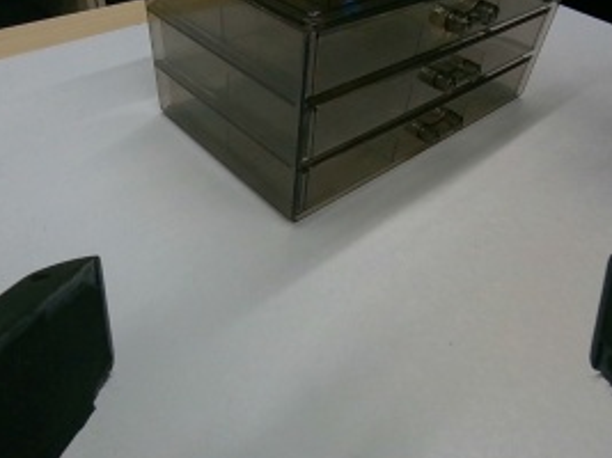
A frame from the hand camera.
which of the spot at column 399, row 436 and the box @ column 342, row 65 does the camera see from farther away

box @ column 342, row 65

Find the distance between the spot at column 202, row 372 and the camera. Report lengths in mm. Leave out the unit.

203

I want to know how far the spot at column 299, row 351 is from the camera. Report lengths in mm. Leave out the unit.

213

